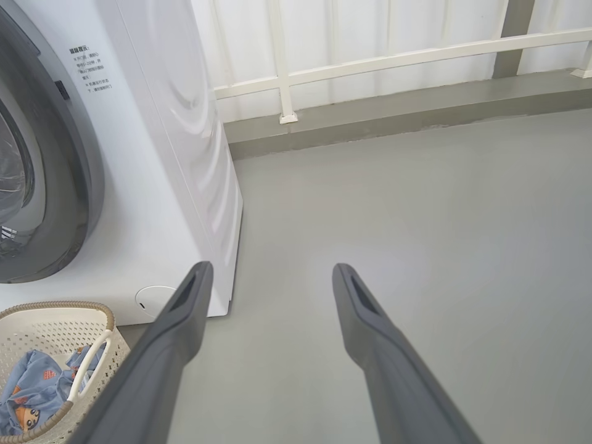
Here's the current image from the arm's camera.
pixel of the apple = Not in this picture.
pixel of the white railing = x=280, y=62
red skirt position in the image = Can't see any red skirt.
the surface at x=449, y=230 to the surface at x=275, y=386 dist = 50.3 cm.
